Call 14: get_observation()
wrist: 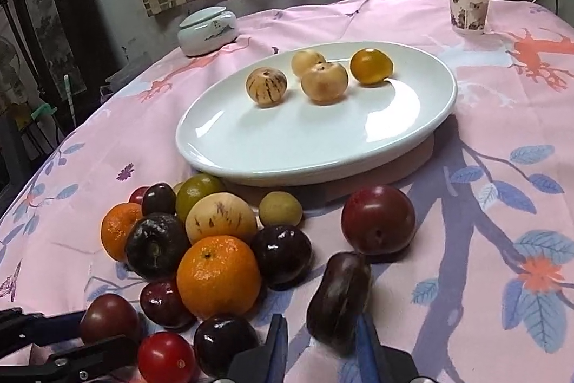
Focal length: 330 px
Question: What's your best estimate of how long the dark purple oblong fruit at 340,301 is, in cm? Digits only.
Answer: 4.4

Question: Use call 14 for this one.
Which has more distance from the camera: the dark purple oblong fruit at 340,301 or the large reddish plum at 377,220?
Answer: large reddish plum

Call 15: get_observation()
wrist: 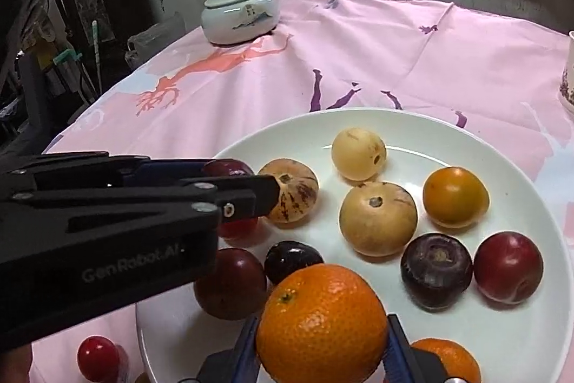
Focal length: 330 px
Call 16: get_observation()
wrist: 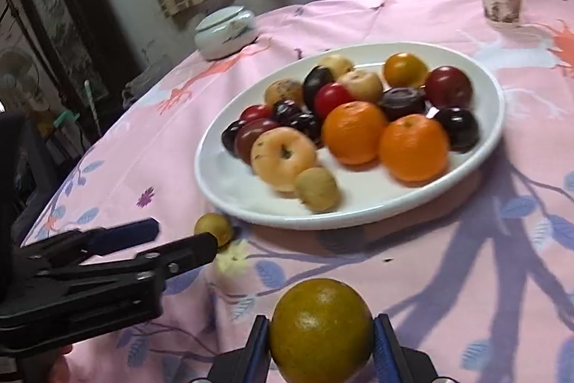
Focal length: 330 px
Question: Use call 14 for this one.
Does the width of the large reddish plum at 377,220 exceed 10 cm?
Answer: nope

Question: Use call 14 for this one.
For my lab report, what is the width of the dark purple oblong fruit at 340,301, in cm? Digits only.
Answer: 2.4

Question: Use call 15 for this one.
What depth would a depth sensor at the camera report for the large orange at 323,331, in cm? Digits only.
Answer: 9.9

